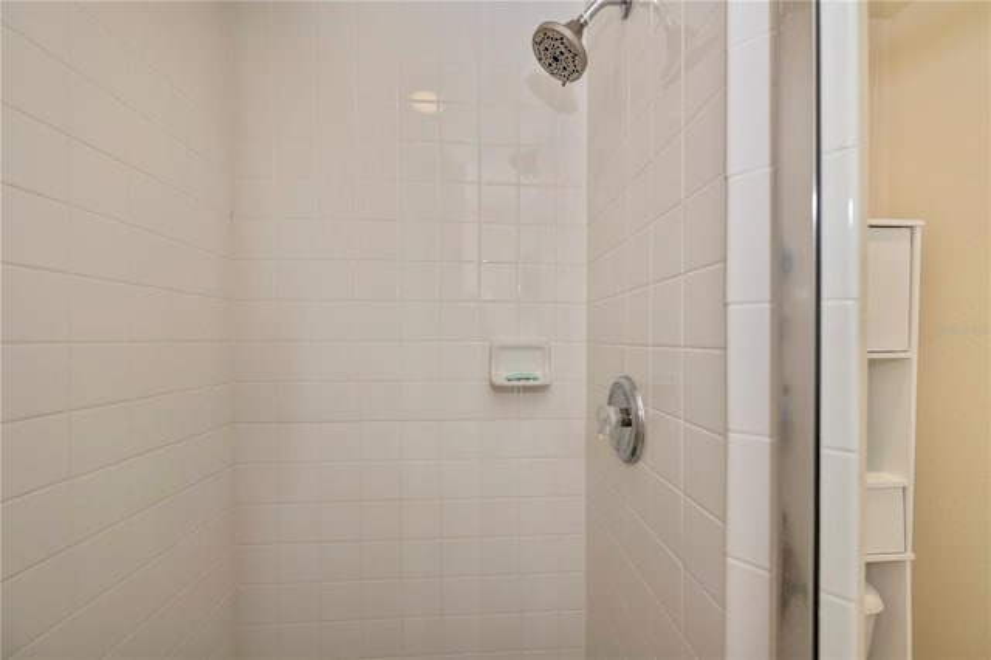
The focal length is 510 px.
Under 0.42 m from the camera, the chrome shower knob?
Answer:
no
Give me the depth of the built-in soap dish. Roughly is fine. Reply in plain English.
Answer:
Measured from the camera, the built-in soap dish is 1.25 m away.
How much distance separates the camera from the chrome shower head located at (561,50)? Roughly is fine. Reply in plain English.
Answer:
The chrome shower head located at (561,50) is at a depth of 0.99 m.
How far does the camera sit from the point at (13,278)? Roughly is fine. Reply in plain English.
Answer:
Along the camera's viewing axis, the point at (13,278) is 0.72 m out.
Tell me the distance between the camera and the point at (281,454). Roughly is fine. Reply in plain English.
Answer:
The point at (281,454) lies at roughly 1.22 m from the camera.
